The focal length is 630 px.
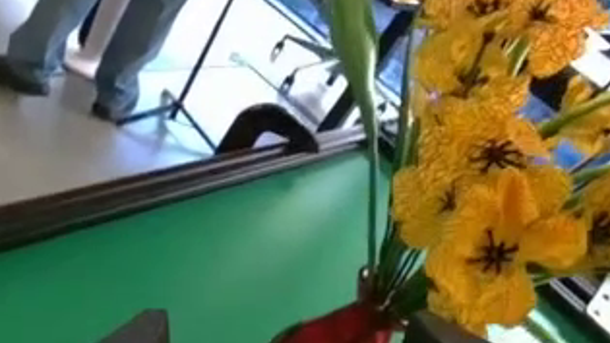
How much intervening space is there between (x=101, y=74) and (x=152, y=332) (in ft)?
7.019

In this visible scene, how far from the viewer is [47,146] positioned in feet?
6.002

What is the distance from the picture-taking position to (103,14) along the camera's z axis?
2.206 metres

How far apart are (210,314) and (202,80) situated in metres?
2.395

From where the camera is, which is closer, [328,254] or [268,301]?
[268,301]

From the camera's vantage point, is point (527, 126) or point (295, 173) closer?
point (527, 126)

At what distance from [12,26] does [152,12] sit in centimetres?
69.1

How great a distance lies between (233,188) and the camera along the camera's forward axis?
0.518 meters

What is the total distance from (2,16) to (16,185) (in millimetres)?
957

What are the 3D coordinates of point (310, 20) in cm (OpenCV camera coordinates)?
(1.3, -82.5, 358.8)

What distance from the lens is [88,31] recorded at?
7.458 feet

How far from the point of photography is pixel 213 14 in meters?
3.330

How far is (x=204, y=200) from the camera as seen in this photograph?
0.484 m

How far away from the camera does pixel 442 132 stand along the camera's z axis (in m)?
0.169

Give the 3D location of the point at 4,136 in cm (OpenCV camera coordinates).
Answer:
(-88.8, -10.7, 176.5)

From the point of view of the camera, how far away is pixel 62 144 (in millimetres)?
1879

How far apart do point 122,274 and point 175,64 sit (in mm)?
2426

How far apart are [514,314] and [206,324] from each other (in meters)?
0.263

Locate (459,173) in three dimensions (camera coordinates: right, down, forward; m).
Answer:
(0.038, 0.001, 0.166)

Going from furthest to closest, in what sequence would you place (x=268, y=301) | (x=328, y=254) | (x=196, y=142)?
(x=196, y=142) → (x=328, y=254) → (x=268, y=301)

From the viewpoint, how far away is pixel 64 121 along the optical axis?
1.985m

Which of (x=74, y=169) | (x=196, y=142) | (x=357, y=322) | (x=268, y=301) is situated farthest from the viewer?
(x=196, y=142)

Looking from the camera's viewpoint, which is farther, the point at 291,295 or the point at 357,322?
the point at 291,295
